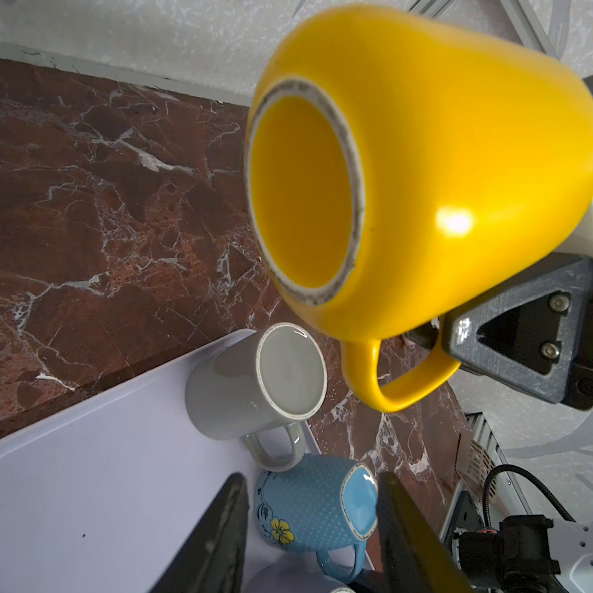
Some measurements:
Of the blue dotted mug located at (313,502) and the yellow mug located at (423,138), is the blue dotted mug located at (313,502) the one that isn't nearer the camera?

Yes

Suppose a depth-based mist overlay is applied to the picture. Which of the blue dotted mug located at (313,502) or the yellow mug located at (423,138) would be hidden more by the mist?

The blue dotted mug

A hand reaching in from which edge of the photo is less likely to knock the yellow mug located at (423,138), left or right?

Left

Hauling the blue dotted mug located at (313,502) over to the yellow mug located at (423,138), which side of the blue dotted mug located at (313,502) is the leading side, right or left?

Right

